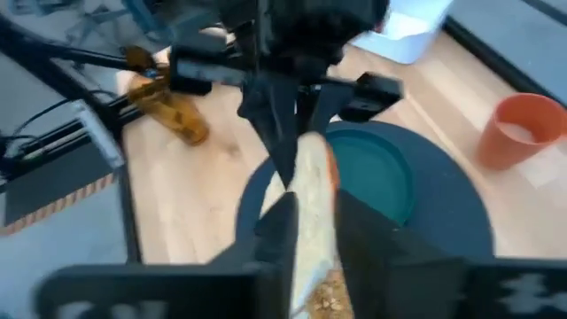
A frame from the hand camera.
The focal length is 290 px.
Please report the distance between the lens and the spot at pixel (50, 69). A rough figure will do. 51cm, roughly.
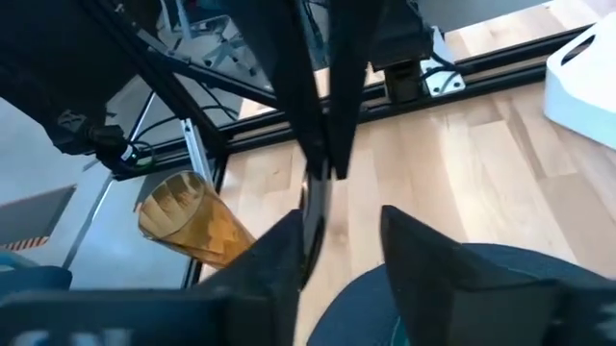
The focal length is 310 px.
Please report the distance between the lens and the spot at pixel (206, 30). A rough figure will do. 237cm, roughly.
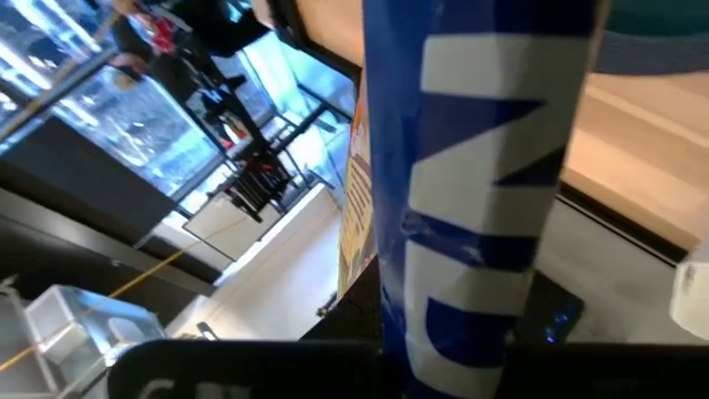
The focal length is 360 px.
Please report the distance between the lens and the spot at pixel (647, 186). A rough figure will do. 40cm, roughly.
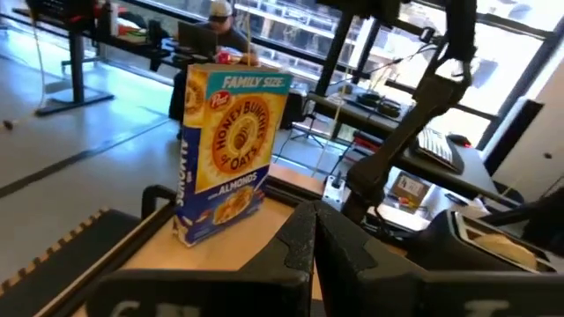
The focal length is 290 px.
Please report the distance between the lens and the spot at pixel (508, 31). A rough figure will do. 303cm, roughly.
